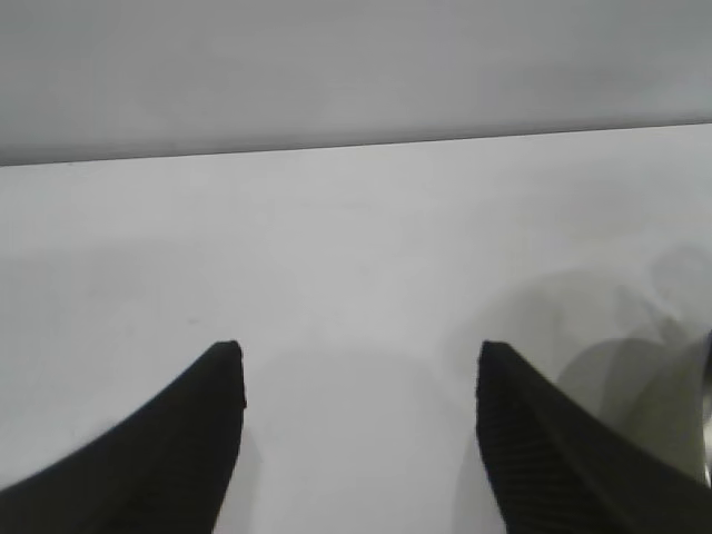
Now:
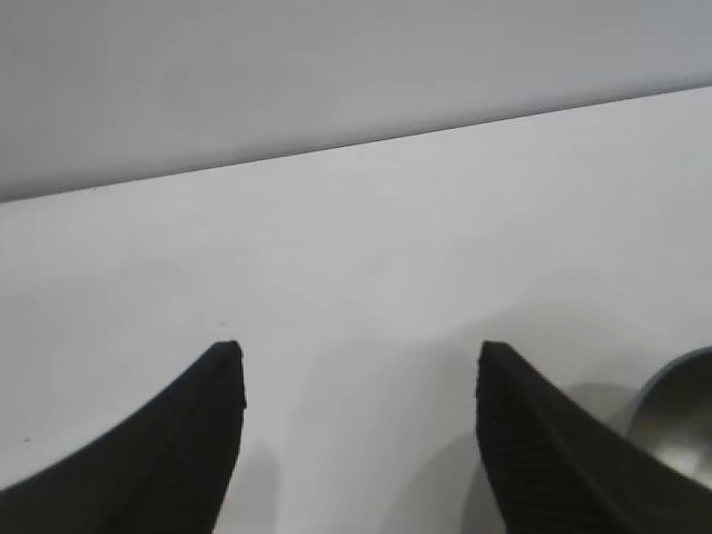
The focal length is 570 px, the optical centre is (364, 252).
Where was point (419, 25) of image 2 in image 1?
[424, 28]
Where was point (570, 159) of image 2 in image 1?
[562, 183]
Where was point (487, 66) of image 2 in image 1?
[488, 79]
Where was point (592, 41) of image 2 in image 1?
[594, 66]
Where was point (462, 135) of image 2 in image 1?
[455, 147]
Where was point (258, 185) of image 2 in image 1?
[241, 177]
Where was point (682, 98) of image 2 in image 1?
[674, 134]
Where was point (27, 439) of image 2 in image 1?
out of view
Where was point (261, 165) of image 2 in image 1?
[247, 157]
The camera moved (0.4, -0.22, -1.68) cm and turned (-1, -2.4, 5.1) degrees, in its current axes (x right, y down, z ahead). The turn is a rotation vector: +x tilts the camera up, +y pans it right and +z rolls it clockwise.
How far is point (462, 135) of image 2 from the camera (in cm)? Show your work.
In image 1: (455, 147)
Lens distortion: small
Without the rotation = (455, 147) rotated by (1, 2.4, -5.1) degrees = (470, 127)
Disparity in x = 470 - 462 = 8 px, too small to triangulate
Estimated depth ≈ 45.3 cm
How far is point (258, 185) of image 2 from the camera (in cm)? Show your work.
In image 1: (241, 177)
Lens distortion: small
Without the rotation = (241, 177) rotated by (1, 2.4, -5.1) degrees = (259, 178)
Disparity in y = 178 - 185 = -7 px, too small to triangulate
Estimated depth ≈ 35.8 cm
